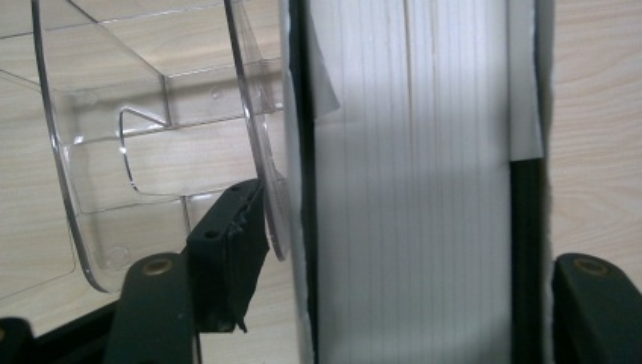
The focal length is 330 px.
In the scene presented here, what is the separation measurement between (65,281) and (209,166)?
0.140m

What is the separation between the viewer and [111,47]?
0.216 meters

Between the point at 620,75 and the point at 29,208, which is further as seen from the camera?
the point at 620,75

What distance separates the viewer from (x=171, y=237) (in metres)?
0.256

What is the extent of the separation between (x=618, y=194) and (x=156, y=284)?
360 mm

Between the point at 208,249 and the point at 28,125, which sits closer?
the point at 208,249

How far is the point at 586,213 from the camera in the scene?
0.279 m

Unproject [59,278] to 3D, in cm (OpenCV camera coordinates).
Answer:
(-20.1, 7.3, 25.0)

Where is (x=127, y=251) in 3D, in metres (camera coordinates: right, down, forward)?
(-0.150, 0.053, 0.254)

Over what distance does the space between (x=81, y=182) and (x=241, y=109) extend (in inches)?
5.34

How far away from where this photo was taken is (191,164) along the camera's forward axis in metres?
0.258

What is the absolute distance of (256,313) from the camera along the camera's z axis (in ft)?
0.857

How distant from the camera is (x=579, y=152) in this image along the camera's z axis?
0.278m

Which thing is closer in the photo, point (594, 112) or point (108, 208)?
point (108, 208)

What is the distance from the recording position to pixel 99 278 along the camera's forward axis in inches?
5.62

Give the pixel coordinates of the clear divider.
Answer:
(258, 137)

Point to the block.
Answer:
[409, 182]

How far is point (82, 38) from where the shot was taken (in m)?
0.189

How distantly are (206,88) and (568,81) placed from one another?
0.992 feet
